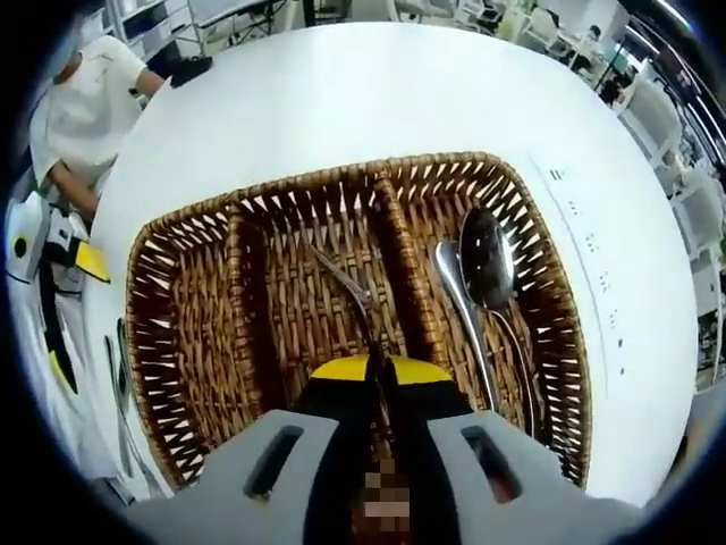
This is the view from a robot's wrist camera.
distant one of the spot at pixel (212, 243), the brown wicker tray at pixel (545, 295)	the spot at pixel (212, 243)
range to the metal fork at pixel (359, 294)	5.2 inches
range the spot at pixel (262, 282) to the brown wicker tray at pixel (545, 295)	6.7 inches
